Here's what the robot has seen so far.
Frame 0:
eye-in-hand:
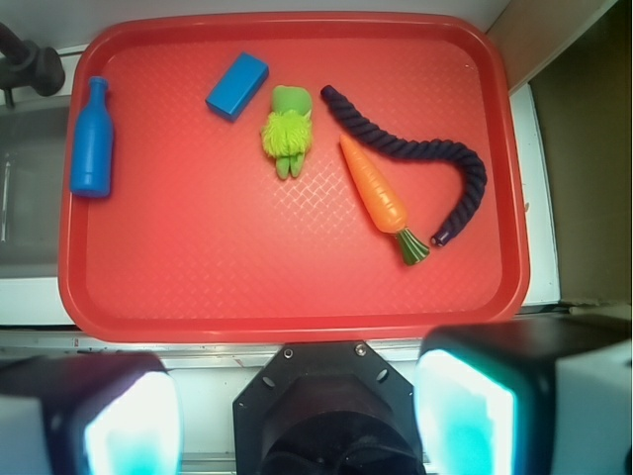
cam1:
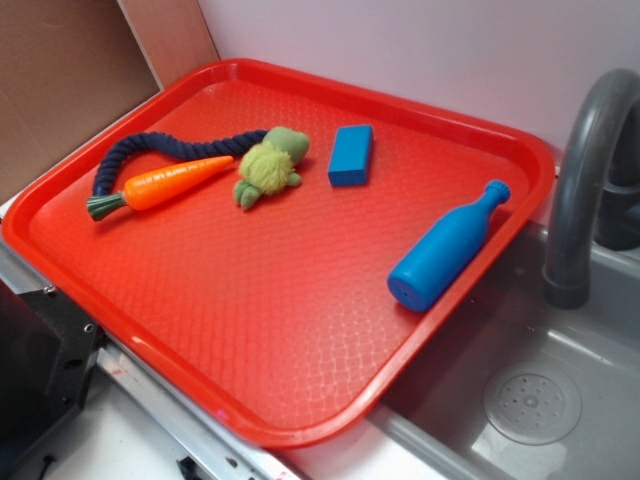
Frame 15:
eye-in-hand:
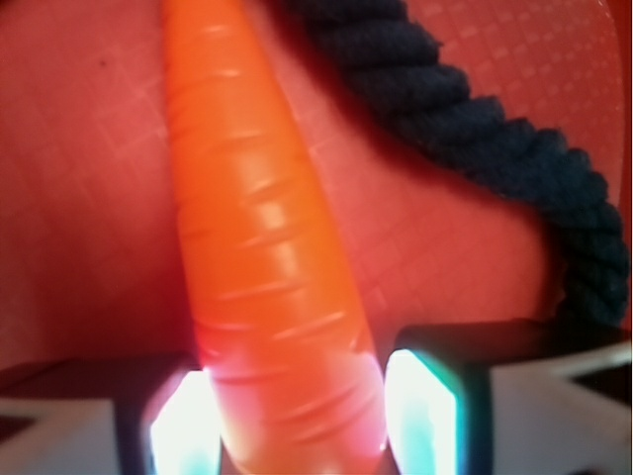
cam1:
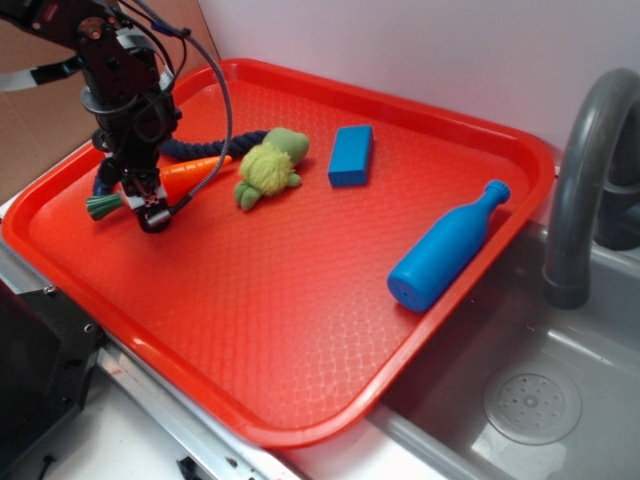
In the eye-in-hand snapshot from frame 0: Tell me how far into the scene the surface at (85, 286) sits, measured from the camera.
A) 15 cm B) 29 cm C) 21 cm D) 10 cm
B)
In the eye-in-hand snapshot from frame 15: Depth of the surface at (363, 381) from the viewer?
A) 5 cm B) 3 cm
A)
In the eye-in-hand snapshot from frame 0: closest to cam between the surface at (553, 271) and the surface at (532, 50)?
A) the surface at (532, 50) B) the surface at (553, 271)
A)
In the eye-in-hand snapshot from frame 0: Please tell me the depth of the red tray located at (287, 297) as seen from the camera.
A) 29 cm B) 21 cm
A)
